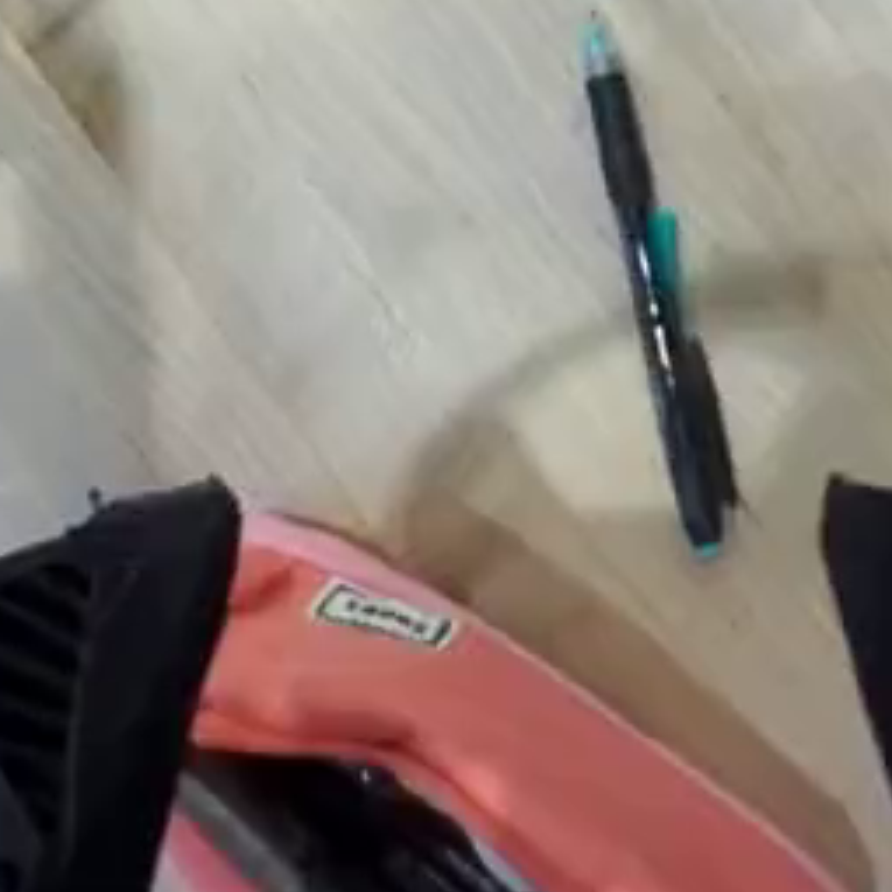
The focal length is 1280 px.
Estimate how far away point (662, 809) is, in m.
0.297
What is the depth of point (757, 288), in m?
0.343
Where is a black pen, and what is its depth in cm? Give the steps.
Pixel: (655, 288)
Opposite edges: (599, 14), (718, 546)
Apparent size = √((718 - 599)² + (546 - 14)²) = 545 px
Real size ≈ 14.6 cm
Depth = focal length × real size / apparent size = 1280 × 14.6 / 545 = 34.3 cm
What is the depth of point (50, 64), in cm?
36.9
